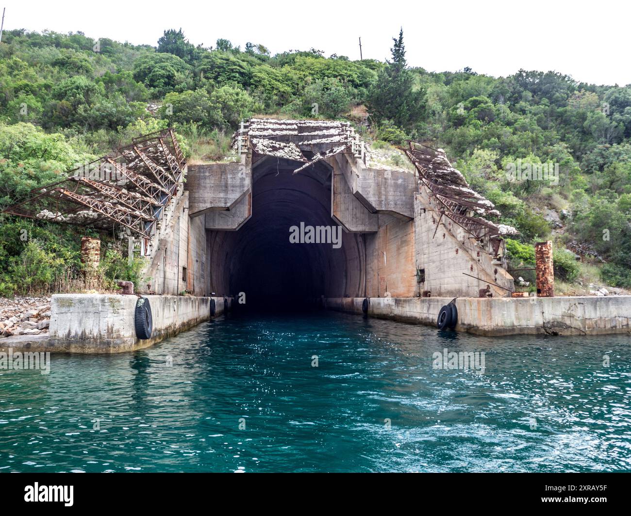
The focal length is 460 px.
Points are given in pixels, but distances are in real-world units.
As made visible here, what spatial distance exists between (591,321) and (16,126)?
73.5 feet

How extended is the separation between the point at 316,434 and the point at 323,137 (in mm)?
21662

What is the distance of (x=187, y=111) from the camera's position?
31.1m

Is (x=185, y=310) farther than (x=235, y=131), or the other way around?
(x=235, y=131)

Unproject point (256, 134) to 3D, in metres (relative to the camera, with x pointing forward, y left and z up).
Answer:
(24.75, 3.21, 6.70)

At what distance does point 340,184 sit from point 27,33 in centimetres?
6048

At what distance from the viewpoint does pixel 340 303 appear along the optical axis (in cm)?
3484

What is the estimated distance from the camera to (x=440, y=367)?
10.8 metres

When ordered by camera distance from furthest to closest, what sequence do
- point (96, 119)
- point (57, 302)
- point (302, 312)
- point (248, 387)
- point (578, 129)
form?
point (578, 129)
point (302, 312)
point (96, 119)
point (57, 302)
point (248, 387)

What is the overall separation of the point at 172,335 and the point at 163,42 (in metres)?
56.4

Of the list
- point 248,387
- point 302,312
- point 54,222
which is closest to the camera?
point 248,387

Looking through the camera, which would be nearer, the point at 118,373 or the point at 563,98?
the point at 118,373

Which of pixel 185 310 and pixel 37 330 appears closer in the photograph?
pixel 37 330

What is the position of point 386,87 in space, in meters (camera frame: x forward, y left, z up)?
(35.66, -5.53, 13.31)

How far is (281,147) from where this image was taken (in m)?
24.1

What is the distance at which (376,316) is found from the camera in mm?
25984

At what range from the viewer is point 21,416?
6.60 m

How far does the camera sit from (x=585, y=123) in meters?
42.2

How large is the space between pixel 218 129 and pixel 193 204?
1130 centimetres

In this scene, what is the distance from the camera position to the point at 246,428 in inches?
249

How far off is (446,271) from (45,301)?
47.7 ft

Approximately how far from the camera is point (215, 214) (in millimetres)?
24297

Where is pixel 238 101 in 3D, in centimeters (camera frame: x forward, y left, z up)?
(3328, 562, 1140)
